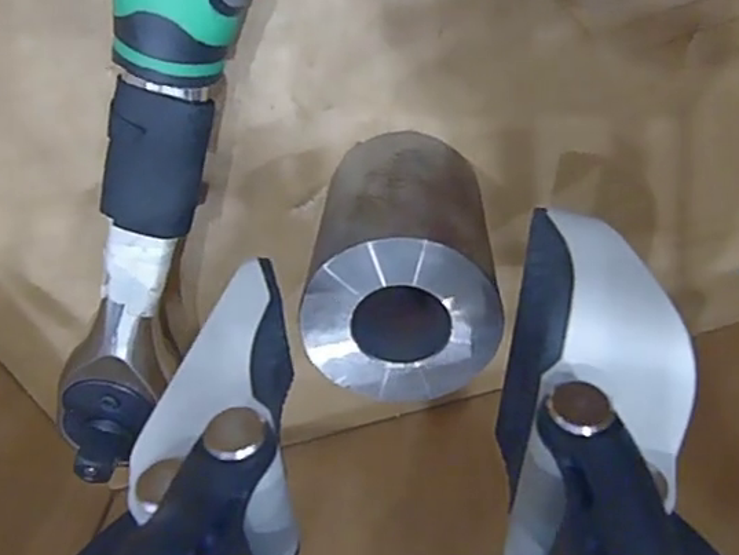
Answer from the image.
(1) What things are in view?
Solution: A thick hollow metal cylinder, a ratchet wrench and the two gripper jaws are in view, over a brown paper-like surface.
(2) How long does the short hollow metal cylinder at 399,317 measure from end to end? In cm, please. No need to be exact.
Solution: 6 cm
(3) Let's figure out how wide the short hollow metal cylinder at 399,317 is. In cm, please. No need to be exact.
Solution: 3 cm
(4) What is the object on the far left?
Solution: It is a ratchet wrench with a green and black handle.
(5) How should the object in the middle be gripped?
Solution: Close the jaws evenly on its curved sides and hold firmly, as it is smooth and may be heavy.
